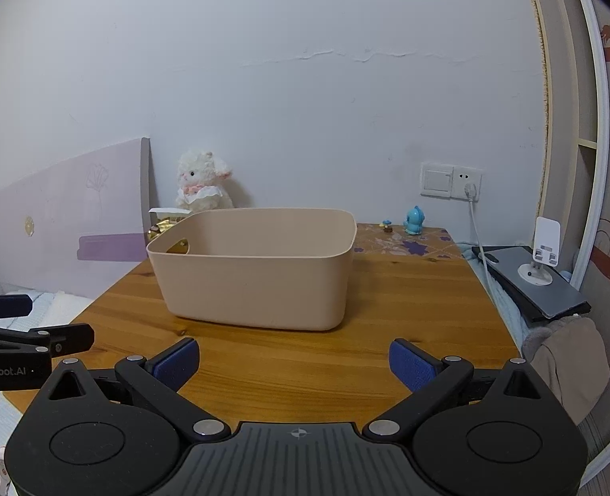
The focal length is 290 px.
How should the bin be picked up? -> Grip its rim and keep it level.
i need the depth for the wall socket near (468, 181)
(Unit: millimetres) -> approximately 707 millimeters
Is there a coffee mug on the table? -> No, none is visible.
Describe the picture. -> A black gripper with blue pads faces a wooden table holding a beige bin, with a white plush toy and a small blue figurine near the wall behind.
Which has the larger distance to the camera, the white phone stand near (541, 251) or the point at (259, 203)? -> the point at (259, 203)
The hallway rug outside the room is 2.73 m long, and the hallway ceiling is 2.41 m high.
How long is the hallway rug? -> The hallway rug is 2.73 m long.
